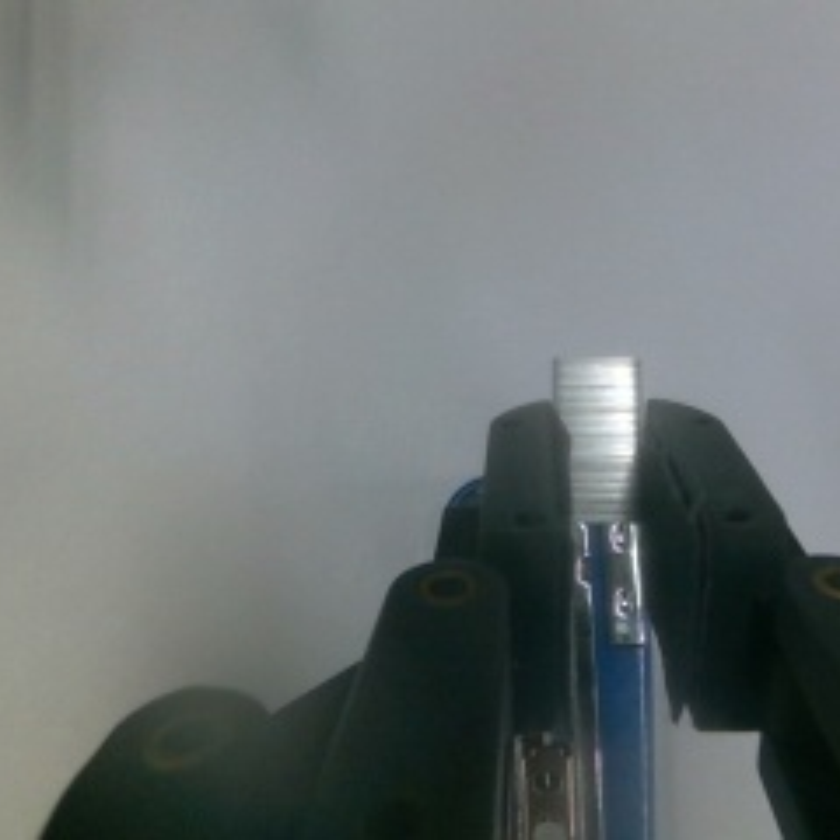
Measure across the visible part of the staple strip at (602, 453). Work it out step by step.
Real span ≈ 2.3 cm
Edge pixels: (592, 357), (610, 521)
Apparent span = √((610 - 592)² + (521 - 357)²) = 165 px
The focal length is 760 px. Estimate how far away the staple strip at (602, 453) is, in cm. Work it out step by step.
Distance from the camera = focal length · real span / apparent span = 760 · 2.3 / 165 = 10.6 cm
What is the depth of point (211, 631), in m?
0.220
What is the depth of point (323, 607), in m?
0.220
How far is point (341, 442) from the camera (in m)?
0.234
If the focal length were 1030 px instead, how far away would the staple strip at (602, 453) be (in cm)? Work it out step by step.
Distance from the camera = focal length · real span / apparent span = 1030 · 2.3 / 165 = 14.4 cm
